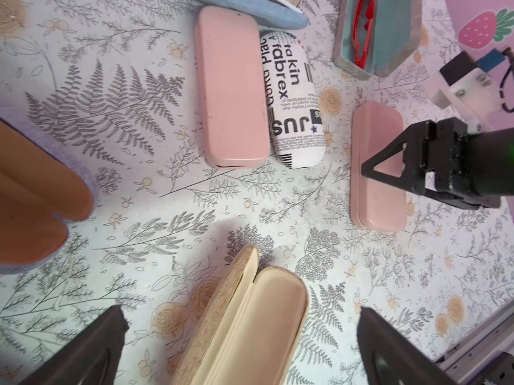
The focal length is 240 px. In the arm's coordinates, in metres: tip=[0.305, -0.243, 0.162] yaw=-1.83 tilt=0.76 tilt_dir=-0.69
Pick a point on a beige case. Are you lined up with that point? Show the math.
Beige case: at (240, 350)
Spot straight below the gripper: (191, 266)
Offset right in the image ≈ 0.051 m
Offset up in the image ≈ -0.078 m
Image right, in the arm's axes = (cos(yaw), sin(yaw)) = (cos(-1.83), sin(-1.83)) = (-0.256, -0.967)
Image up, in the arm's axes = (-sin(yaw), cos(yaw)) = (0.967, -0.256)
Move = offset right × image right + offset up × image up = 0.051 × (-0.256, -0.967) + (-0.078) × (0.967, -0.256) = (-0.088, -0.029) m
New position = tip + move = (0.305, -0.243) + (-0.088, -0.029) = (0.217, -0.272) m
Distance to move = √((-0.088)² + (-0.029)²) = 0.093 m
Lined up (within 0.02 m)? 0.093 ≥ 0.02, so no
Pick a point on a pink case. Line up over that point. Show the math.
Pink case: at (233, 106)
Spot straight below the gripper: (191, 266)
Offset right in the image ≈ 0.030 m
Offset up in the image ≈ 0.151 m
Image right, in the arm's axes = (cos(yaw), sin(yaw)) = (cos(-1.83), sin(-1.83)) = (-0.256, -0.967)
Image up, in the arm's axes = (-sin(yaw), cos(yaw)) = (0.967, -0.256)
Move = offset right × image right + offset up × image up = 0.030 × (-0.256, -0.967) + 0.151 × (0.967, -0.256) = (0.138, -0.068) m
New position = tip + move = (0.305, -0.243) + (0.138, -0.068) = (0.443, -0.311) m
Distance to move = √(0.138² + (-0.068)²) = 0.154 m
Lined up already (within 0.02 m)? 0.154 ≥ 0.02, so no
